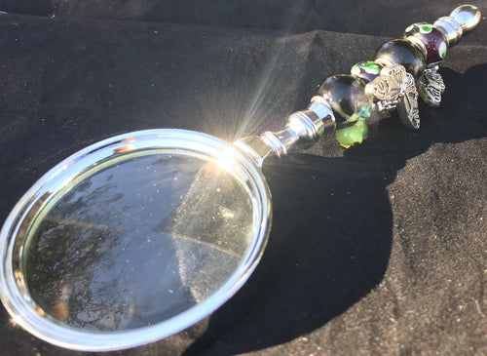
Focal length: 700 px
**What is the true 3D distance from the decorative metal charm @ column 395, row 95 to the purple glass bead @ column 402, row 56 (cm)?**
1.3

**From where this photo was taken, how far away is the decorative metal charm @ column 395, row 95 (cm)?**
20.0

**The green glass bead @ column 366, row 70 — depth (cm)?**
20.2

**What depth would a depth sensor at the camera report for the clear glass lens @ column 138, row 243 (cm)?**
17.9

